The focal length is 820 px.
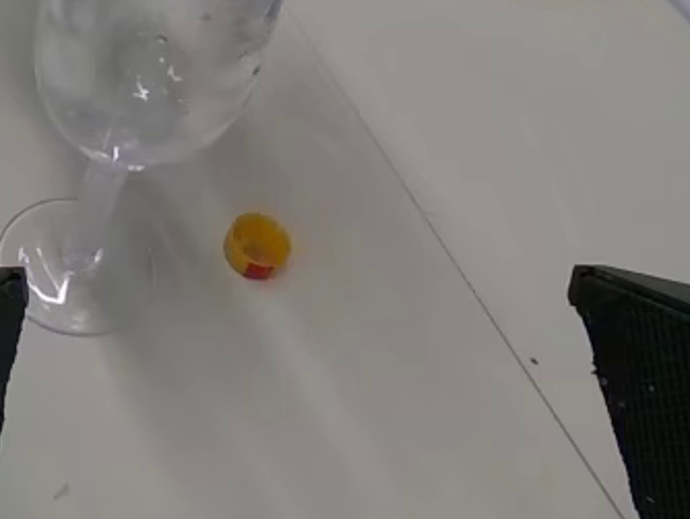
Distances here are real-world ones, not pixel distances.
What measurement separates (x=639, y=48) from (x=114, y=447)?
1.759 ft

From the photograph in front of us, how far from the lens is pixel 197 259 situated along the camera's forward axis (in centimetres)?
36.3

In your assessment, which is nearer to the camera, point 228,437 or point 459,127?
point 228,437

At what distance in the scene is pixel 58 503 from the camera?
10.95 inches

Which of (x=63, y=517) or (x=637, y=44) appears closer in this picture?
(x=63, y=517)

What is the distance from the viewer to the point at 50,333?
0.311 m

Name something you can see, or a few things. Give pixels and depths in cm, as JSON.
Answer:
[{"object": "yellow cap", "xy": [259, 247], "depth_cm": 36.7}]

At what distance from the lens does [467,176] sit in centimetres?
48.3

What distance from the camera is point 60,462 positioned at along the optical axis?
0.286 m

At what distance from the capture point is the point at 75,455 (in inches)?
11.40

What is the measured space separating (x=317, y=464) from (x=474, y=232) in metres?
0.175

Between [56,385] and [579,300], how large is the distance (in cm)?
24.0

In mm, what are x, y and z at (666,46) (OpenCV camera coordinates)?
(254, -172, 690)

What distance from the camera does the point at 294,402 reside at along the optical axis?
13.60 inches

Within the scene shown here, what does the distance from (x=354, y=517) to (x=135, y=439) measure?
0.091m

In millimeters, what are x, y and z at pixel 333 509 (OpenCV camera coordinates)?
(-5, 97, 326)

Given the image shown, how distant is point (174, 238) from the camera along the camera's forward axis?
363 mm

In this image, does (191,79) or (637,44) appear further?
(637,44)
